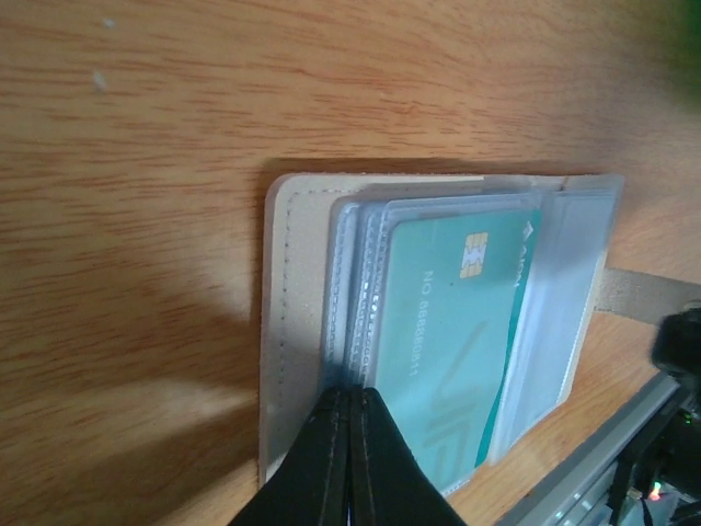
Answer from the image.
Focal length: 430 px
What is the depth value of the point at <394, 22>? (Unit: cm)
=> About 8.5 cm.
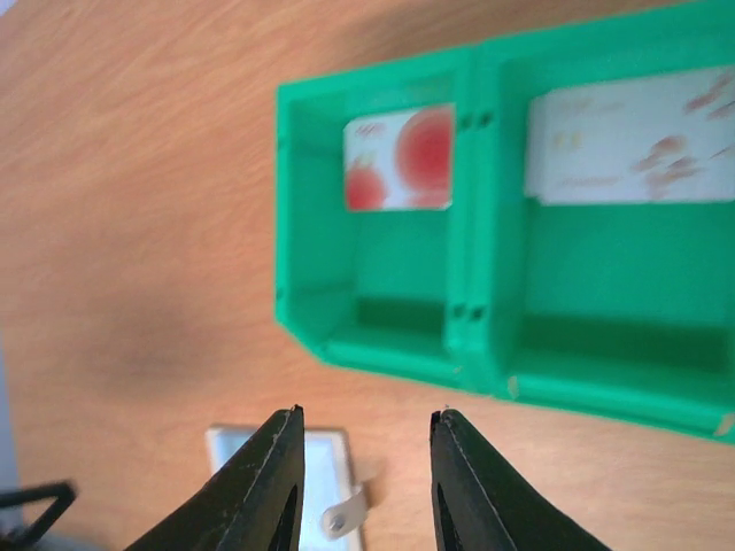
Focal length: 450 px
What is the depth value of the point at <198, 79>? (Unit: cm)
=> About 41.0 cm.
